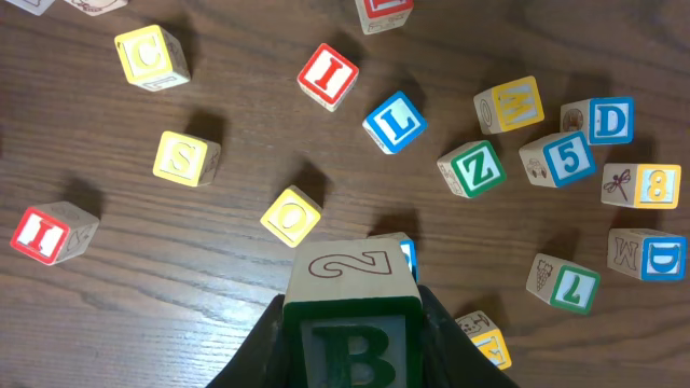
[request] If you numbered the blue-edged cube at x=394, y=125 and the pale block at x=56, y=230 from right to left, which would get number 1: the blue-edged cube at x=394, y=125 or the pale block at x=56, y=230?
[reply] The blue-edged cube
[request] After the wrist spins the camera half a turn around its viewing axis, where would the yellow lettered cube at x=291, y=217 be relative to the pale block at x=56, y=230: right or left?
[reply] Left
